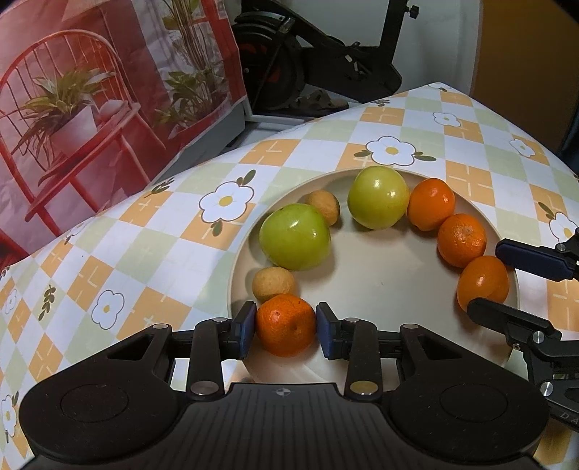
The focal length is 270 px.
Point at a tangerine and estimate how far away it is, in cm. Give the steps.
Location: (286, 319)
Opposite edges: (259, 339), (313, 311)
Span in the image = sqrt((313 - 259)**2 + (339 - 311)**2) = 61 px
True span ~ 3.4 cm
Depth = focal length * true span / span in the image = 270 * 3.4 / 61 = 15.0 cm
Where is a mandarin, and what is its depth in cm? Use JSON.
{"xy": [461, 242], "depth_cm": 15.2}
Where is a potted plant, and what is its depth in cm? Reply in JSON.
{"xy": [73, 105], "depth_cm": 45.6}
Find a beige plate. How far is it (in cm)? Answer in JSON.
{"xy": [389, 278], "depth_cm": 17.7}
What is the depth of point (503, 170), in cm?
21.8
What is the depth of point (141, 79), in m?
0.612
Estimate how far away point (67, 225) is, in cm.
56.0
